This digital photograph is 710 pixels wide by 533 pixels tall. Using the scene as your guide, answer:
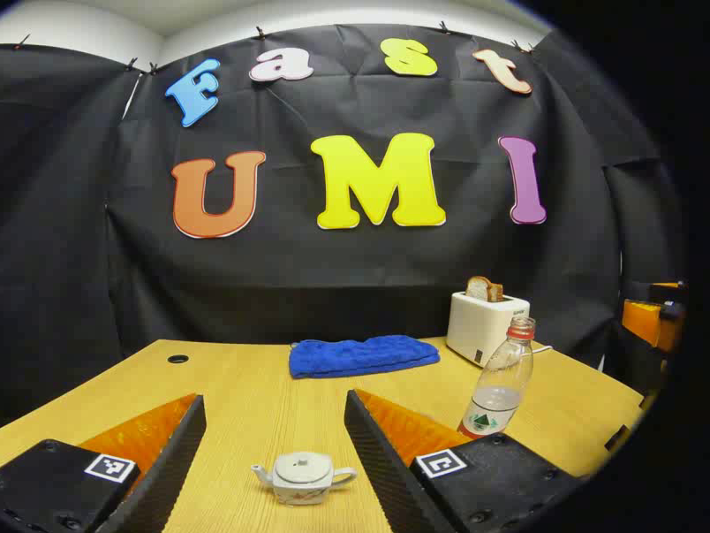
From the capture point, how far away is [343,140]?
717mm

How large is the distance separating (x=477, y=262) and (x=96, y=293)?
3.750 feet

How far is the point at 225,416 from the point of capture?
1.113ft

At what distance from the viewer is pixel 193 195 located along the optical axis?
68.9 cm

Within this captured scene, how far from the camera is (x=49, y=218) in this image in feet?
1.416

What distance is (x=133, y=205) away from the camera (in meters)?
0.655

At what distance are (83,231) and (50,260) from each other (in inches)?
6.41

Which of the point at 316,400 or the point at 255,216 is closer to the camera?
the point at 316,400

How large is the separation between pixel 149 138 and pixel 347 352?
96.7 centimetres

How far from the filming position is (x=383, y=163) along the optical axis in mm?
720

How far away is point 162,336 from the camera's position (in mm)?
673

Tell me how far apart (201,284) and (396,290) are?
51.6 cm

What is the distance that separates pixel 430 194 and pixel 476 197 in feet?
0.465

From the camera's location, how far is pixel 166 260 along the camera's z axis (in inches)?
25.96

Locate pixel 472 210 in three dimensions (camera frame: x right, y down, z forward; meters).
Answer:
(0.336, -0.172, 0.726)

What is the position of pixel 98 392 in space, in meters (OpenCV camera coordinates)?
(-0.449, 0.266, 0.304)

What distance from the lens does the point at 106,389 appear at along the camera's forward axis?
0.323m

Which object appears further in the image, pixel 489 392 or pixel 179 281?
pixel 179 281

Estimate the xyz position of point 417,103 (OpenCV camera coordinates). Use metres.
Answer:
(0.239, -0.571, 0.744)

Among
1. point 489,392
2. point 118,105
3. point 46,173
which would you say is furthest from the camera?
point 118,105

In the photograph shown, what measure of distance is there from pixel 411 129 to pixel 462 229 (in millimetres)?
349

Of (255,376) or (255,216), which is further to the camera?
(255,216)

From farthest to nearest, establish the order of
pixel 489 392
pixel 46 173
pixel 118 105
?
pixel 118 105 > pixel 46 173 > pixel 489 392
